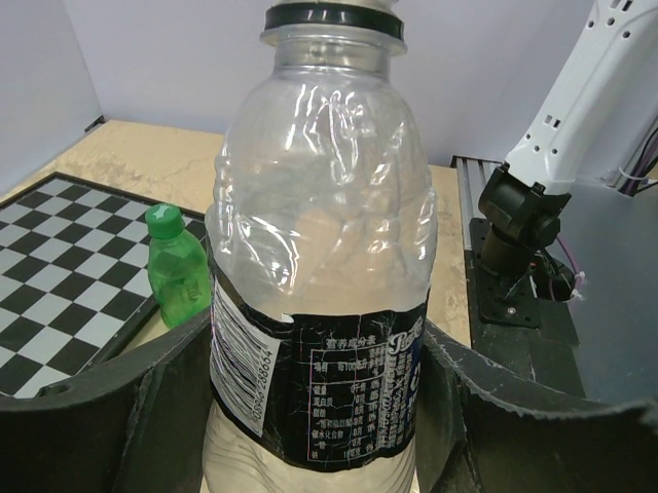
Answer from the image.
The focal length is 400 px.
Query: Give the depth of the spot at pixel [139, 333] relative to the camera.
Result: 440 mm.
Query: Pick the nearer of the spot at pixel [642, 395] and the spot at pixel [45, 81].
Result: The spot at pixel [642, 395].
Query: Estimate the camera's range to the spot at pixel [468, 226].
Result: 613 mm.
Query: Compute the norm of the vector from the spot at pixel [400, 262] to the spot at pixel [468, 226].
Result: 563 mm.
